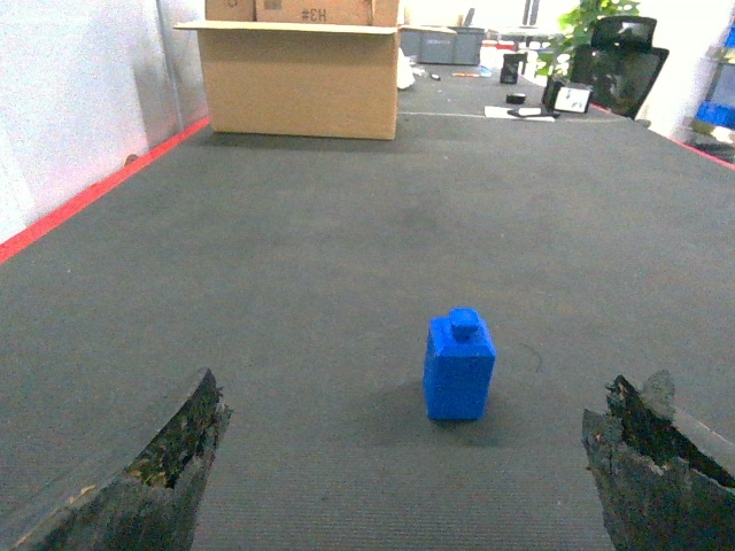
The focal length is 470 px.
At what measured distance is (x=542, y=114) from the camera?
1.495 metres

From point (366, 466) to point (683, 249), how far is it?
0.599 metres

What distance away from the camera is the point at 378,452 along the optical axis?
35.7 cm

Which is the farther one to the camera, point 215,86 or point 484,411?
point 215,86

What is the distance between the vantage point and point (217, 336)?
470 mm

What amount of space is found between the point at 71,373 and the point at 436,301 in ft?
1.215

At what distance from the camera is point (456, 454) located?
35.7 cm

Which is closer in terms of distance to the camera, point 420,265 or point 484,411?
point 484,411

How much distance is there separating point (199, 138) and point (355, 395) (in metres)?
0.952

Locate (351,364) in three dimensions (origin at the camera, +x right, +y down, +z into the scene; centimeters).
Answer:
(-2.5, 7.3, 43.8)

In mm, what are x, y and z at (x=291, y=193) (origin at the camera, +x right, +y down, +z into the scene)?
(-156, -168, 829)

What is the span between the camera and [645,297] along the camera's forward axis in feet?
1.831

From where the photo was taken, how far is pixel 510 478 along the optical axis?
34.1cm

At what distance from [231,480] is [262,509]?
3.4 centimetres

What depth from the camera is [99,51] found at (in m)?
0.855

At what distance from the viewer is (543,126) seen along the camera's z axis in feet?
4.531

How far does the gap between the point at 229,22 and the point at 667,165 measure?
1.050 meters

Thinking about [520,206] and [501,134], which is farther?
[501,134]

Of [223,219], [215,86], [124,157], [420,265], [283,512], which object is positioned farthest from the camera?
[215,86]

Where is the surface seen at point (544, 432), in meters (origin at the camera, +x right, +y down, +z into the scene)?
(0.135, 0.118, 0.376)

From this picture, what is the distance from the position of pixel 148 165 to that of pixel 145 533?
1.013m

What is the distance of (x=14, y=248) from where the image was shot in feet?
2.084

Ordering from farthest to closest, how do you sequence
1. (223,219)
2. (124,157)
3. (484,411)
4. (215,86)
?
1. (215,86)
2. (124,157)
3. (223,219)
4. (484,411)
